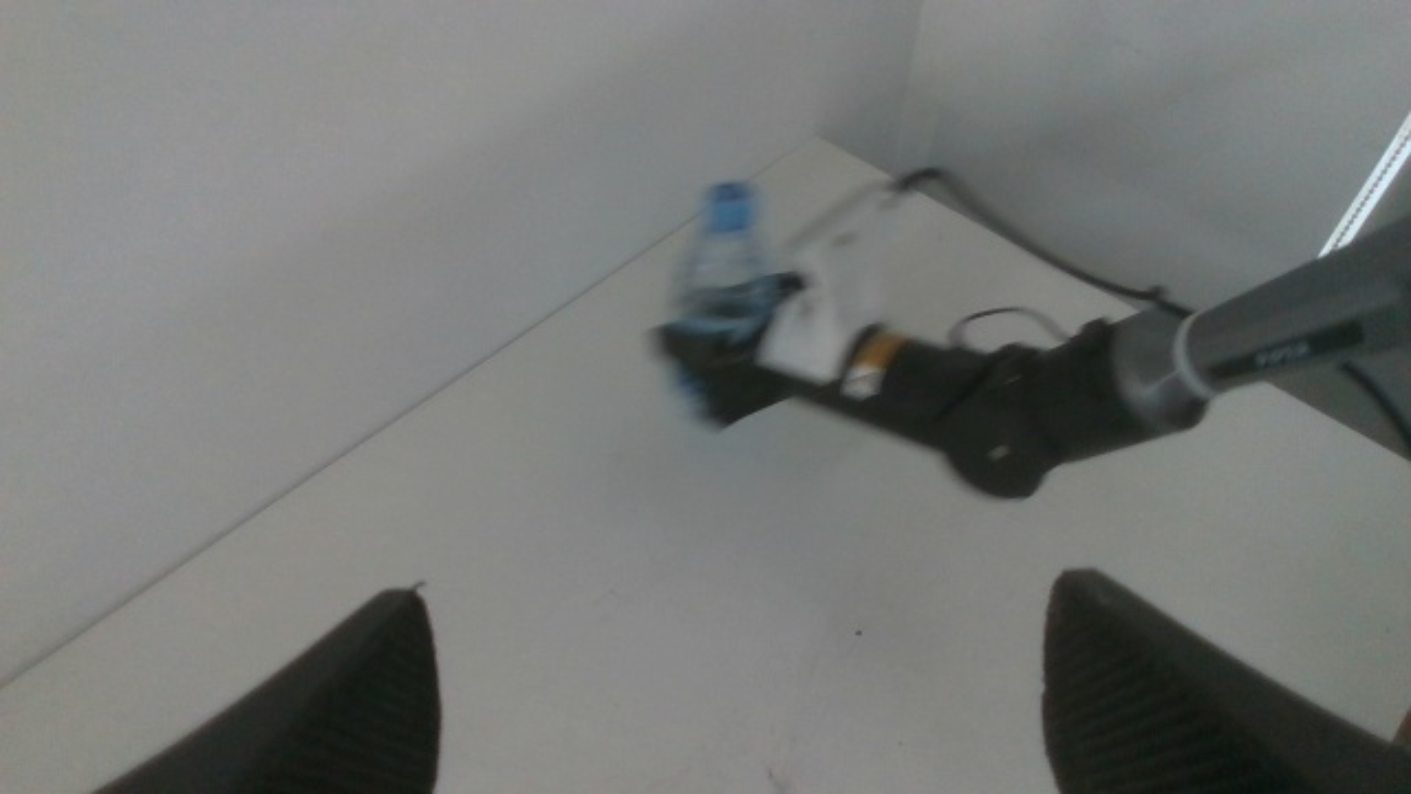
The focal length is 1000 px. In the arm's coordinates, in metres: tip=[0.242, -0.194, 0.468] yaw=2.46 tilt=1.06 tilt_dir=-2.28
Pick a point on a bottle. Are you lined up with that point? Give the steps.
Bottle: at (717, 254)
Where the gripper would land if lowered straight down: below the image
Error right in the image ≈ 0.014 m
Error up in the image ≈ 0.356 m
Image right, in the arm's axes = (cos(yaw), sin(yaw)) = (cos(2.46), sin(2.46)) = (-0.777, 0.630)
Image up, in the arm's axes = (-sin(yaw), cos(yaw)) = (-0.630, -0.777)
Move = error right × image right + error up × image up = 0.014 × (-0.777, 0.630) + 0.356 × (-0.630, -0.777) = (-0.235, -0.268) m
Target = tip + move = (0.242, -0.194) + (-0.235, -0.268) = (0.007, -0.462) m
Length of the move = √((-0.235)² + (-0.268)²) = 0.356 m
Lined up (within 0.02 m)? 0.356 ≥ 0.02, so no
